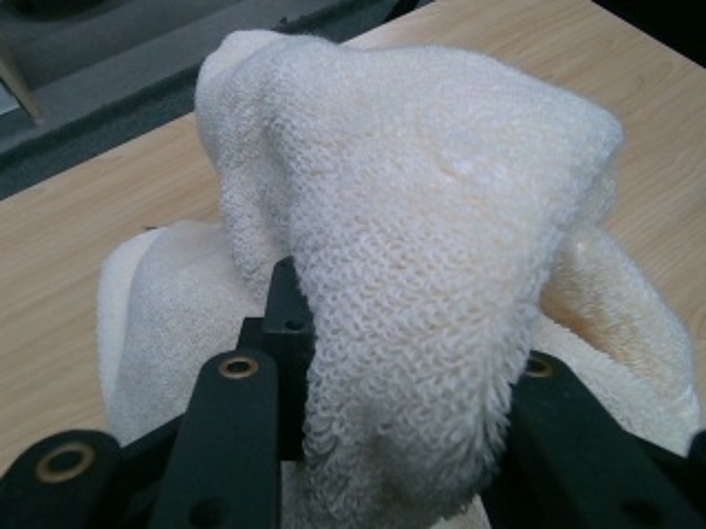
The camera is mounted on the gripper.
pixel (464, 195) camera distance - 80 millimeters
pixel (471, 459) camera distance - 69 millimeters
the pale wood worktop at (7, 298) camera distance - 398 millimeters
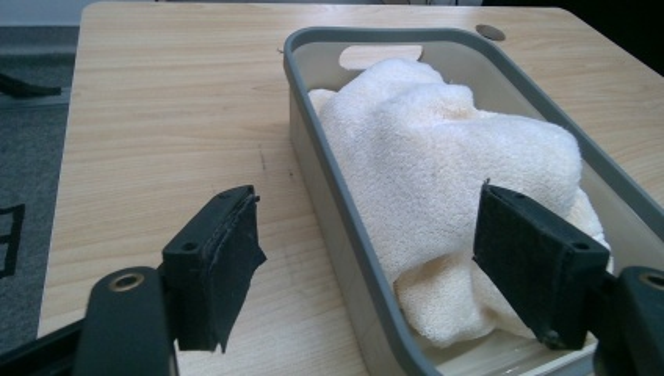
pixel (328, 256) camera distance - 247 millimeters
the towel at (437, 148) camera distance - 184 millimeters
pixel (254, 113) camera distance - 324 millimeters
